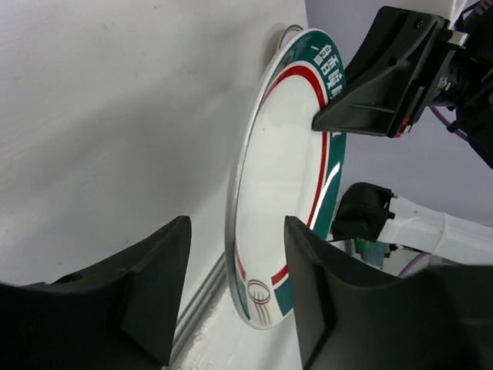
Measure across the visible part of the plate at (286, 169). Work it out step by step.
True size ≈ 19.2 cm
Opposite edges: (253, 327), (317, 29)
Size in pixels = sqrt((317 - 253)^2 + (327 - 29)^2) = 305 px
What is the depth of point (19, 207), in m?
0.179
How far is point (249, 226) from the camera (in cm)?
19.6
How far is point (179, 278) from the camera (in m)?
0.131
